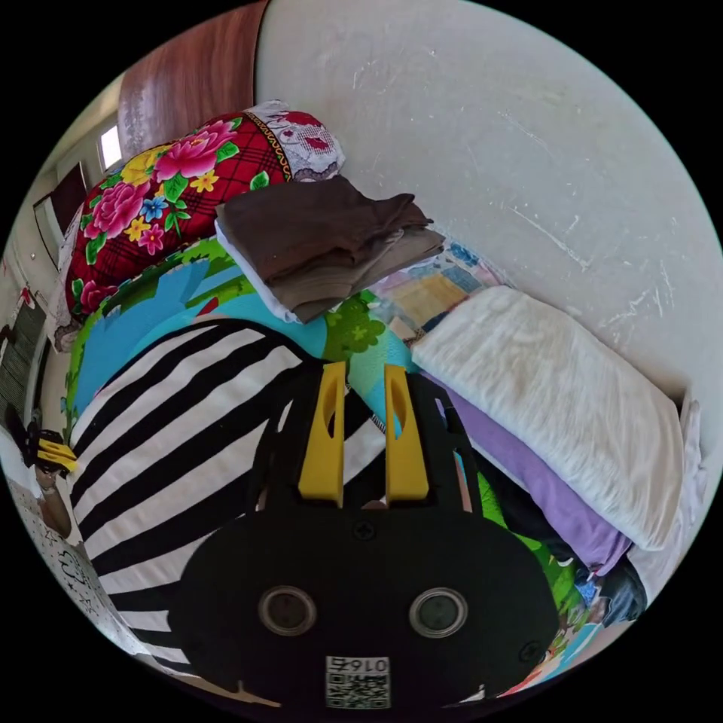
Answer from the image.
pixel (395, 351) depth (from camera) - 301mm.
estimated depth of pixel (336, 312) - 325mm.
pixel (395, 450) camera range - 71mm.
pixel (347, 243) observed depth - 270mm.
